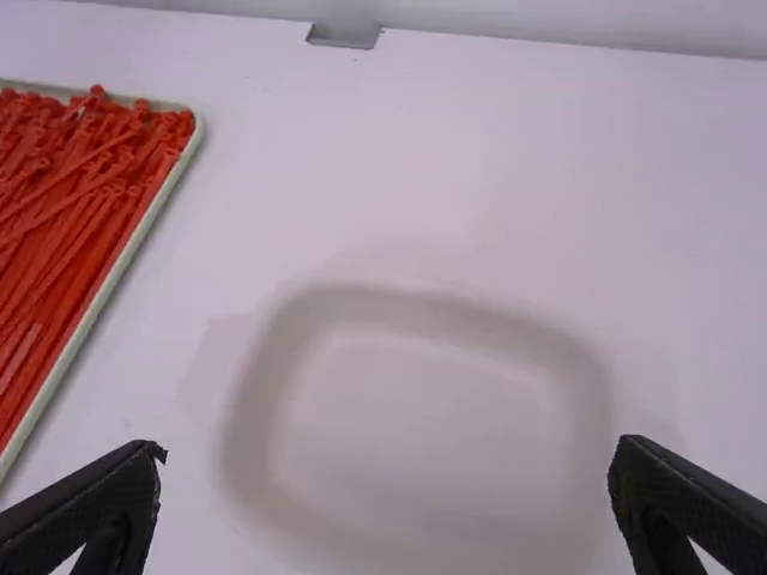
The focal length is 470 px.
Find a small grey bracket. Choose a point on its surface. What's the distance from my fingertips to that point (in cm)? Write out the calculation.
Where the fingertips would meet: at (388, 465), depth ≈ 9.5 cm
Small grey bracket: at (361, 36), depth ≈ 43.0 cm
Forward = object depth − fingertip depth = 43.0 − 9.5 = 33.5 cm
Right of the fingertips ≈ -2.3 cm
Down from the fingertips ≈ -27.1 cm
Distance = √(forward² + right² + down²) = √(33.5² + (-2.3)² + (-27.1)²) = 43.2 cm
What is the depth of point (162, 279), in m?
0.319
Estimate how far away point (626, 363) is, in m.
0.264
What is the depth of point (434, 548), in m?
0.227
